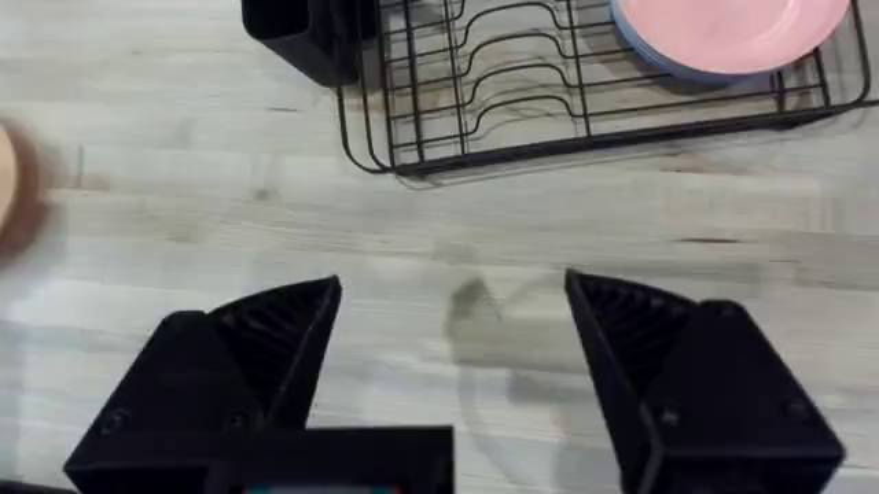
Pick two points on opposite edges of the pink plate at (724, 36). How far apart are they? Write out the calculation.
True size ~ 13.4 cm
Edge pixels: (640, 37), (828, 37)
Apparent size = 828 - 640 = 188 px
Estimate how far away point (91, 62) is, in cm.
52.6
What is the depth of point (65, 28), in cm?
53.4
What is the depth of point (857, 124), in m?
0.423
